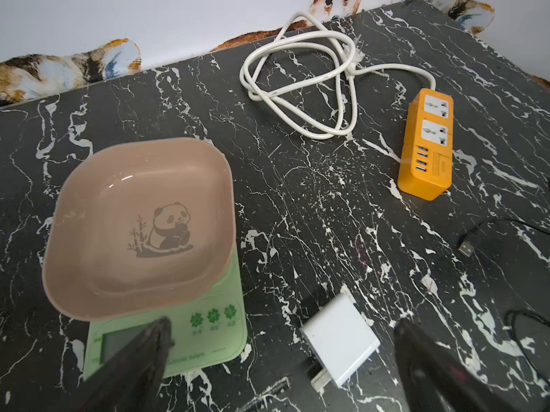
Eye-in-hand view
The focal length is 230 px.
Prompt: what depth is the point at (499, 255) at
Answer in centimetres.
Response: 26.2 cm

Prompt: What's the camera depth reading for the point at (365, 107) (centimetres)?
Response: 35.6 cm

Prompt: Is it more than 80 cm from the camera to the point at (295, 114)?
Response: no

